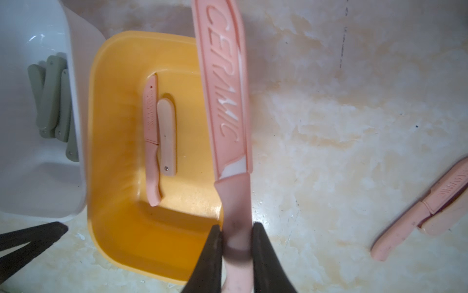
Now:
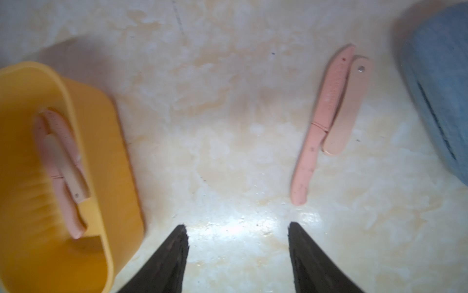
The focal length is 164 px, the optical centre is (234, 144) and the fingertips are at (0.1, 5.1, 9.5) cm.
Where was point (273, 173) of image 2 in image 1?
[363, 225]
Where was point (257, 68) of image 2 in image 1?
[395, 131]
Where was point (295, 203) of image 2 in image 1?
[375, 257]
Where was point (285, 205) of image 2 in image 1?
[361, 253]
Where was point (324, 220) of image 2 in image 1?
[388, 278]
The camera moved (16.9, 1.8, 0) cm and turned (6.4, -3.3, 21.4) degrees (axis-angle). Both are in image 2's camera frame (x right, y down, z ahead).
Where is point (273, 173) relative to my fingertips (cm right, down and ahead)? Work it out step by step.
In image 1: (363, 225)
Lens distortion: small
Corrected for the turn = (363, 225) rotated by (-6.4, 3.3, -21.4) degrees = (413, 192)
Shift in x = 413 - 273 = 140 px
Pixels from centre = 413 - 234 = 179 px
Depth = (focal length * move right - pixels from centre * move ahead) / shift = (164 * 16.9 - 179 * 0) / 140 = (2771.6 - 0) / 140 = 2771.6 / 140 = 19.8 cm
Right of the camera ≈ 4.7 cm
Down from the camera ≈ 3.3 cm
Offset = (right, down, depth) - fingertips = (4.7, 3.3, 19.8) - (0.1, 5.1, 9.5) = (4.6, -1.8, 10.3) cm
Would the fingertips close on that exact spot? no
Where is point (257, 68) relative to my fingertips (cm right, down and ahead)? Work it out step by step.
In image 1: (395, 131)
Lens distortion: small
Corrected for the turn = (395, 131) rotated by (-6.4, 3.3, -21.4) degrees = (397, 87)
Shift in x = 397 - 257 = 140 px
Pixels from centre = 397 - 234 = 163 px
Depth = (focal length * move right - pixels from centre * move ahead) / shift = (164 * 16.9 - 163 * 0) / 140 = (2771.6 - 0) / 140 = 2771.6 / 140 = 19.8 cm
Right of the camera ≈ 2.7 cm
Down from the camera ≈ -8.6 cm
Offset = (right, down, depth) - fingertips = (2.7, -8.6, 19.8) - (0.1, 5.1, 9.5) = (2.6, -13.7, 10.3) cm
Would the fingertips close on that exact spot? no
